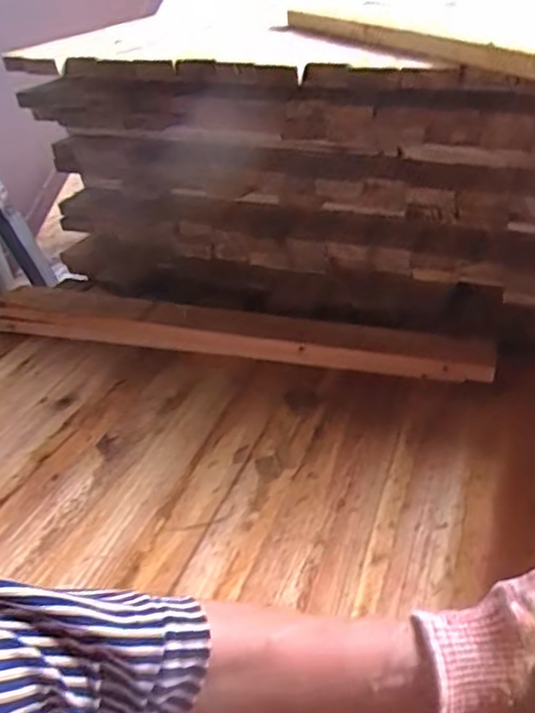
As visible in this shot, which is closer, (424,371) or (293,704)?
(293,704)

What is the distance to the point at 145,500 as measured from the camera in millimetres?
542

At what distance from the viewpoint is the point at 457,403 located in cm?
60.8

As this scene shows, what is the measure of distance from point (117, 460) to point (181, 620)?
10.96 inches

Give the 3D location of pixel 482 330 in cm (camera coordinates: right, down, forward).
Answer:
(26.4, -3.2, 71.9)

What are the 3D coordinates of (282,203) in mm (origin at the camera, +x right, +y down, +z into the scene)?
(21, -198, 784)

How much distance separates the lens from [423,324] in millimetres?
733

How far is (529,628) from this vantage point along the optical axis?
335mm

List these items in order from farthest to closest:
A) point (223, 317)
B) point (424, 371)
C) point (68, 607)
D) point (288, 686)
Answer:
point (223, 317), point (424, 371), point (288, 686), point (68, 607)

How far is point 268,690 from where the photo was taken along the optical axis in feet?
1.088

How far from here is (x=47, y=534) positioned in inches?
20.58

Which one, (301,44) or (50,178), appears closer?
(301,44)

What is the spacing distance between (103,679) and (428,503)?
0.306 metres

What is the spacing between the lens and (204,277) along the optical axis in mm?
818

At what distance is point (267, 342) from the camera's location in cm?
68.1

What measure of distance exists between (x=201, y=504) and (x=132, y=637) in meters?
0.225

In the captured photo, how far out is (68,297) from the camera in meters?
0.798

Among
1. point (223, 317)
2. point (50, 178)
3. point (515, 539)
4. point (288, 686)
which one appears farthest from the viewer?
point (50, 178)

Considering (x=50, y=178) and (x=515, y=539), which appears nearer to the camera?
(x=515, y=539)

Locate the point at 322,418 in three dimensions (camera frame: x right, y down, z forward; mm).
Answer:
(57, 65, 615)

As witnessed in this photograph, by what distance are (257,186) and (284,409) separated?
27.7 cm

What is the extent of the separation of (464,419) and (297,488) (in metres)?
0.186

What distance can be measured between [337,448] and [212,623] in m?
0.264
